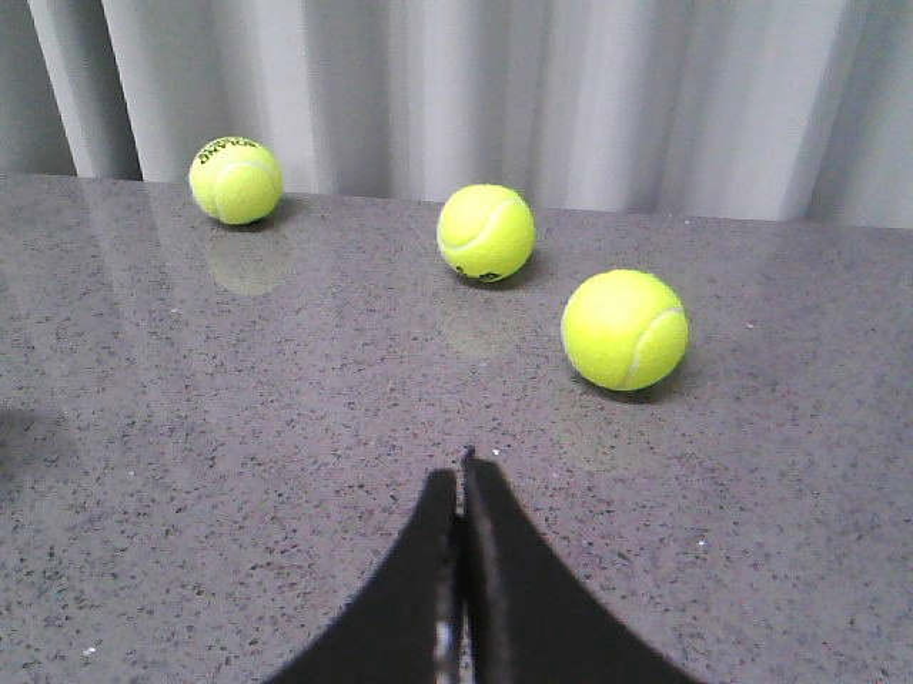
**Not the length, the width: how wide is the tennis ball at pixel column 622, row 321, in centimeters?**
~7 centimeters

